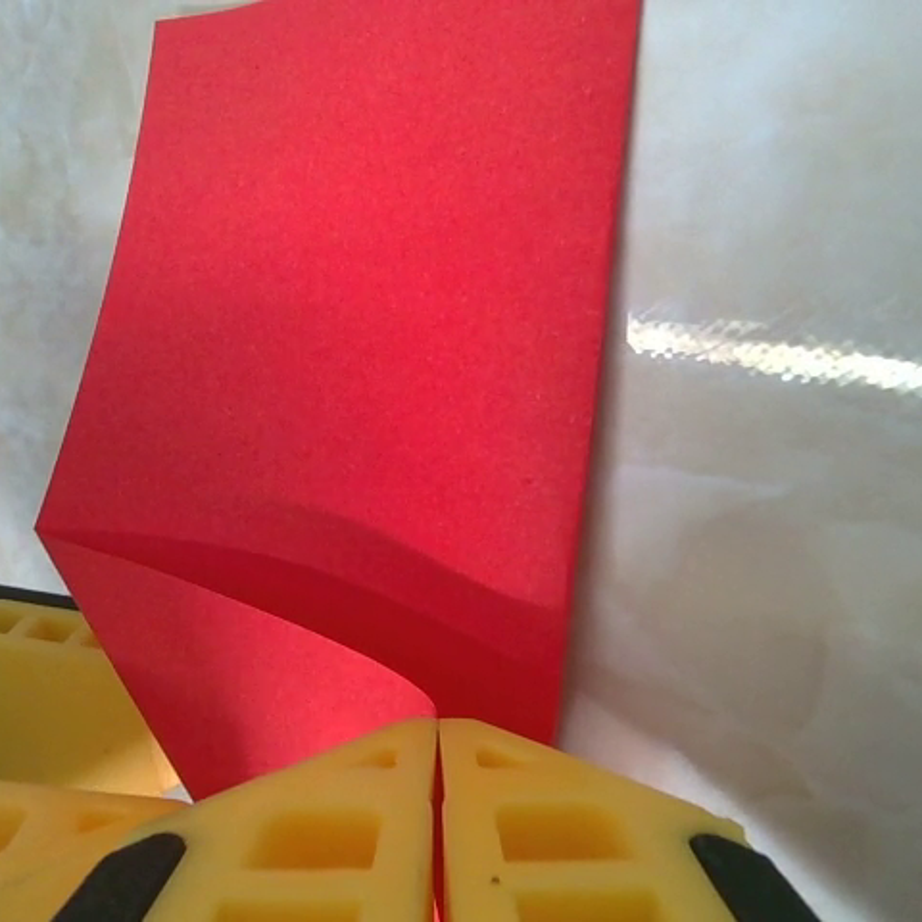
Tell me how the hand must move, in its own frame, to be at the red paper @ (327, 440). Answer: left by 0.018 m / up by 0.025 m / forward by 0.040 m
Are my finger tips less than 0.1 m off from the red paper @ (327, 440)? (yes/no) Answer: yes
